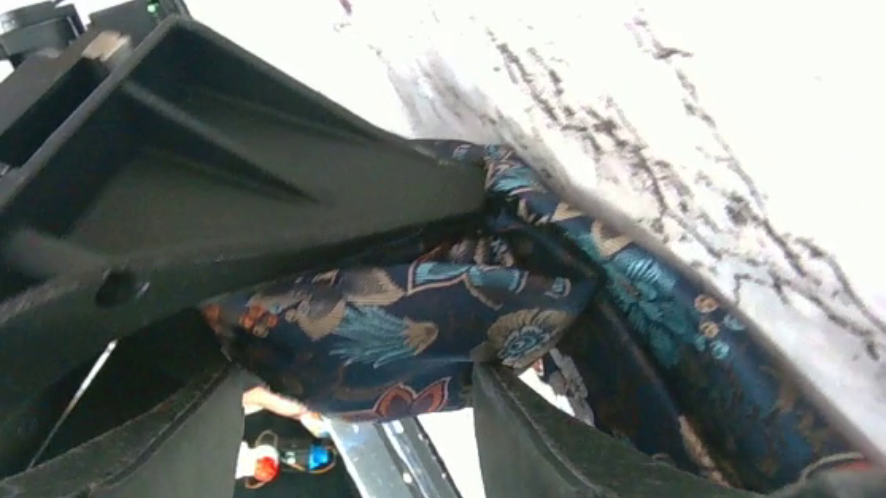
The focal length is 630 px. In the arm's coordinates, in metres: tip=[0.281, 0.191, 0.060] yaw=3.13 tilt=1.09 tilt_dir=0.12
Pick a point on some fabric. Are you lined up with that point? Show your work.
Fabric: at (375, 340)
Going straight down, the gripper lands at: (522, 291)
Gap right in the picture: about 0.007 m, after correcting for the viewing angle (in raw pixels, the point is left of the landing spot)
Gap up in the picture: about 0.023 m, after correcting for the viewing angle (in raw pixels, the point is below the landing spot)
Picture right, in the arm's axes = (cos(yaw), sin(yaw)) = (cos(3.13), sin(3.13)) = (-1.000, 0.012)
Picture up, in the arm's axes = (-sin(yaw), cos(yaw)) = (-0.012, -1.000)
Move = gap right * picture right + gap up * picture up = 0.007 * (-1.000, 0.012) + 0.023 * (-0.012, -1.000) = (-0.007, -0.023) m
Target = tip + move = (0.281, 0.191) + (-0.007, -0.023) = (0.274, 0.168) m
Length of the move = sqrt((-0.007)^2 + (-0.023)^2) = 0.024 m
Lined up (within 0.02 m)? 0.024 >= 0.02, so no
